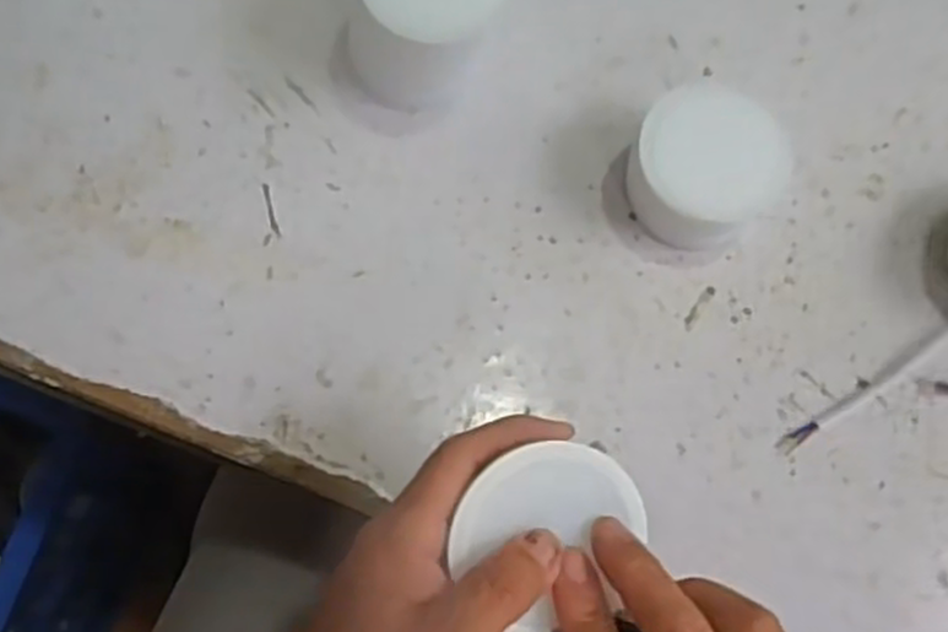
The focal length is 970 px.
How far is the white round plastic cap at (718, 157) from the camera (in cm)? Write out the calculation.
Opposite edges: (708, 81), (708, 252)
Real size ≈ 7.4 cm
Size in pixels = 252 - 81 = 171 px
Distance = focal length * real size / size in pixels = 970 * 7.4 / 171 = 42.0 cm
